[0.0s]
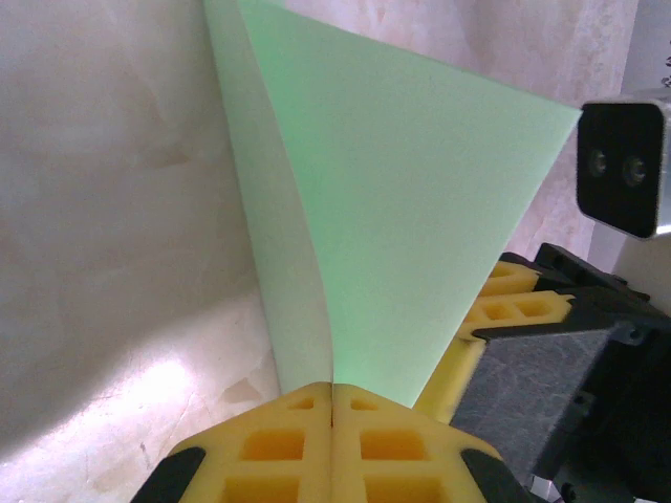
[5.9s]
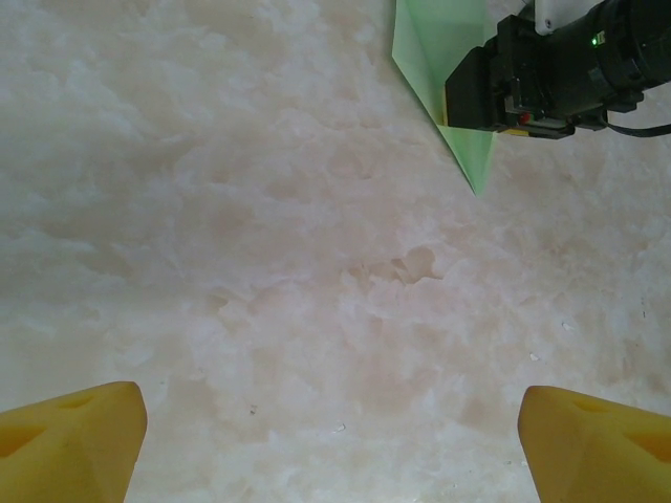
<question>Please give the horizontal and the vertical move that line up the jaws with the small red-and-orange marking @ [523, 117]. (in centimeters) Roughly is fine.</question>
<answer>13 right, 3 up</answer>
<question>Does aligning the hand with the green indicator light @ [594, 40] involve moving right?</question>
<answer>Yes</answer>
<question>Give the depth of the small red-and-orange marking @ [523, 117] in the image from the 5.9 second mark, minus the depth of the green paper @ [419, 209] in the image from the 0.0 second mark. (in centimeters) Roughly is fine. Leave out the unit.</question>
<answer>18</answer>
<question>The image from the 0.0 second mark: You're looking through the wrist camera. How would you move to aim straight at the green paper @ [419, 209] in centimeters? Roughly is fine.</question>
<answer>2 right, 4 up</answer>
